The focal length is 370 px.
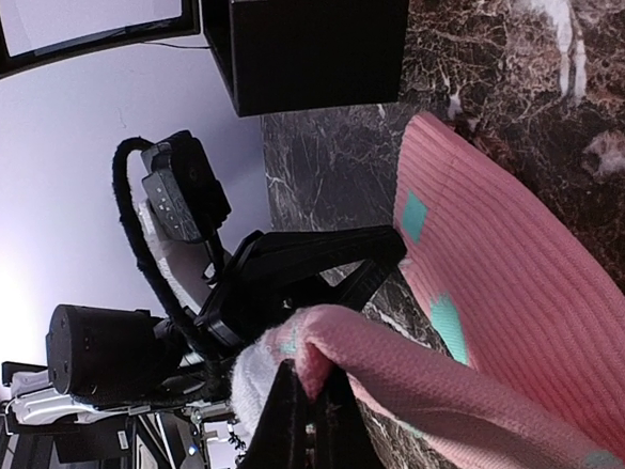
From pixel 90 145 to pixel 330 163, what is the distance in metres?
0.433

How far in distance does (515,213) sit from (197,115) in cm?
51.9

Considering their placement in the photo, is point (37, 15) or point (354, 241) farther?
point (37, 15)

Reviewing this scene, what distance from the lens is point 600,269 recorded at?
7.6 centimetres

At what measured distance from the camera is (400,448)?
237 mm

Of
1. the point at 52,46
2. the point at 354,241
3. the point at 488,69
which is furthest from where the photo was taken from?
the point at 52,46

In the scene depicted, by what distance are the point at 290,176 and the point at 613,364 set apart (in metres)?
0.365

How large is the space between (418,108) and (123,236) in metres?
0.568

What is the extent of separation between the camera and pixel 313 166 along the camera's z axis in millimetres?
315

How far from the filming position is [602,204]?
0.248ft

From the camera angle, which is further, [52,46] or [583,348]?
[52,46]

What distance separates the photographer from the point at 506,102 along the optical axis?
0.332 ft

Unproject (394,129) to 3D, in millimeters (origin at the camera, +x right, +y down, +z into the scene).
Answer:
(41, -52, 174)

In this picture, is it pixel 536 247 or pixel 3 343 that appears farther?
pixel 3 343

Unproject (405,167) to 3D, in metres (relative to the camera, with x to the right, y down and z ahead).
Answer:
(0.040, -0.029, 0.152)

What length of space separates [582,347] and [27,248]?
736mm

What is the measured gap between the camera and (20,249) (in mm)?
518

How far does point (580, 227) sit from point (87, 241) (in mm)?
667

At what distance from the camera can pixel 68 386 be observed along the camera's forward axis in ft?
0.534

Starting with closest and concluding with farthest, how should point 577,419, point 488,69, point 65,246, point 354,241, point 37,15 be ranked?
point 577,419 < point 488,69 < point 354,241 < point 37,15 < point 65,246

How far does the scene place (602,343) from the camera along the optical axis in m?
0.072

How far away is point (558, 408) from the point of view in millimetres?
85

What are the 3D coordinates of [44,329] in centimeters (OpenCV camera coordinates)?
(-55.6, 19.6, 60.2)
